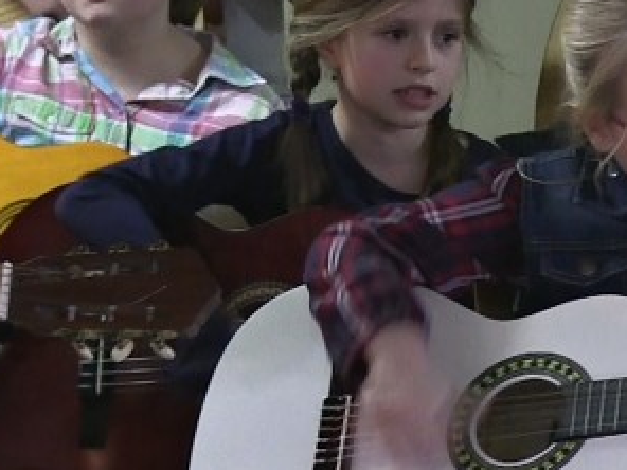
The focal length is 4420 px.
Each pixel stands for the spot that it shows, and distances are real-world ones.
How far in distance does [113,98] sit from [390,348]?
190 centimetres

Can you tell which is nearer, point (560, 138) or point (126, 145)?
point (560, 138)

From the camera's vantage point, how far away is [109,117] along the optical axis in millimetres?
6264

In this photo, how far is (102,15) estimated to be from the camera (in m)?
6.27

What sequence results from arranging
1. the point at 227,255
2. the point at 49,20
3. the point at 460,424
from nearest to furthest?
the point at 460,424, the point at 227,255, the point at 49,20

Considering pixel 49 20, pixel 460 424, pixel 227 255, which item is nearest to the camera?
pixel 460 424

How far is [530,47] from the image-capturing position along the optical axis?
26.8ft

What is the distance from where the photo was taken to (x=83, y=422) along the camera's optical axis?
5127 millimetres

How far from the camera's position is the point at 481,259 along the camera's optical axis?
463 centimetres

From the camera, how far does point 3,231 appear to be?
564cm

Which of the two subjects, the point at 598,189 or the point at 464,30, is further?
the point at 464,30

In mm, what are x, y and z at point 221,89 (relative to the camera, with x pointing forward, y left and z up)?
(6371, 133, 209)

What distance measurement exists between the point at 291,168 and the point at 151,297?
0.67 meters

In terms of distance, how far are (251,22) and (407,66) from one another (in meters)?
1.64

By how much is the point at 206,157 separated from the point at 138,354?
45cm

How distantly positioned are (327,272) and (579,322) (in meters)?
0.37

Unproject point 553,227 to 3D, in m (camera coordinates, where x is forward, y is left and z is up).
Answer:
(4.51, -0.25, 0.01)

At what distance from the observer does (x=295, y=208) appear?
545 centimetres

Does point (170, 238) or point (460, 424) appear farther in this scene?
point (170, 238)

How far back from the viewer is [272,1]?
23.3 feet

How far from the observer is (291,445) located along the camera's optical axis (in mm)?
4586

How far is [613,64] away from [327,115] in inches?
46.9

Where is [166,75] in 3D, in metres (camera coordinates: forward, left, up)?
(6.35, 0.21, 0.23)
